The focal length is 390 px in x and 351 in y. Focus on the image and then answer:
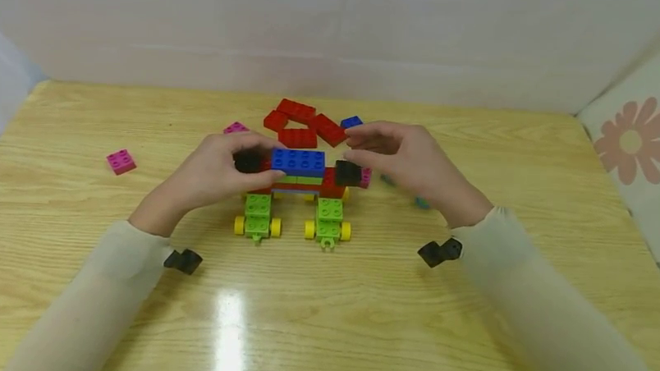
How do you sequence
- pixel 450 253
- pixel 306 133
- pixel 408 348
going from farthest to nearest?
pixel 306 133 > pixel 408 348 > pixel 450 253

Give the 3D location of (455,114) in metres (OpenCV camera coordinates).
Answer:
(0.221, -0.140, 0.704)

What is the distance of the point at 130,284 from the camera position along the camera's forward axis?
38.6 cm

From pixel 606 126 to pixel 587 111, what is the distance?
2.29 inches

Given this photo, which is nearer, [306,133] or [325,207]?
[325,207]

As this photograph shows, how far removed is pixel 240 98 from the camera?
666mm

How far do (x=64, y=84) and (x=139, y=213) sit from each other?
0.421 meters

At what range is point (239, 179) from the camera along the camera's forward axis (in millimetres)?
426

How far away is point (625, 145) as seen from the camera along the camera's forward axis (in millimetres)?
656

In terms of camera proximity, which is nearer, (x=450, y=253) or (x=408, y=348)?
(x=450, y=253)

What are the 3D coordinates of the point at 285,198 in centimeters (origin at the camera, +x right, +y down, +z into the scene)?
(-6.7, 2.1, 58.2)

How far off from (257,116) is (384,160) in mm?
290

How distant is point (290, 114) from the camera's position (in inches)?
25.60

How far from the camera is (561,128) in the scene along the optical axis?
2.379 feet

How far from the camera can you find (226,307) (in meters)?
0.483

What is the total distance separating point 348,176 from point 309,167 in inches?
2.28

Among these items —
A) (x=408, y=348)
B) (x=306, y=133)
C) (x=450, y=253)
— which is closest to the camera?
(x=450, y=253)

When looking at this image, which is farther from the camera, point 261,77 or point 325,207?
point 261,77

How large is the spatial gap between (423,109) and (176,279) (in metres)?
0.493

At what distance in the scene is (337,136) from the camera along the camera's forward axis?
64.6 cm

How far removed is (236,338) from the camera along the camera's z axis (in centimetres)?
46.7

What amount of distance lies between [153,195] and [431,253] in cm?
32.3

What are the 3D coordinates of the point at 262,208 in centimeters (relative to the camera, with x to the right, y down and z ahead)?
(-8.8, 3.2, 50.3)
